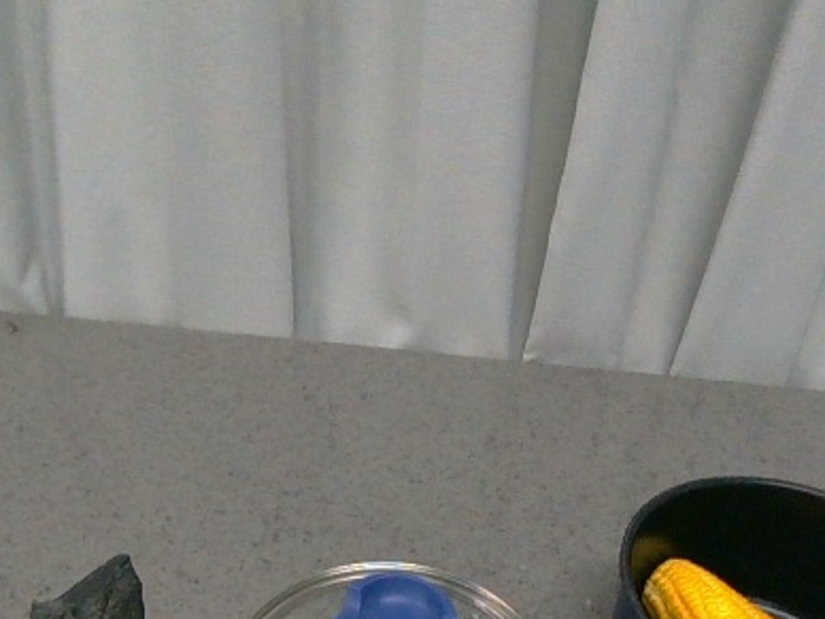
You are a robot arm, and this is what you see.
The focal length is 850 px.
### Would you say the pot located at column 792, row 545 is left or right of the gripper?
With respect to the fingers, the pot located at column 792, row 545 is located on the right.

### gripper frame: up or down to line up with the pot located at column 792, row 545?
For pointing at the pot located at column 792, row 545, the required vertical shift in the end effector's frame is down.

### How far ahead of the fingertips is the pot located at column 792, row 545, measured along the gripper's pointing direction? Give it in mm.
The forward offset of the pot located at column 792, row 545 from the gripper's fingertips along the gripper's pointing direction is 290 millimeters.

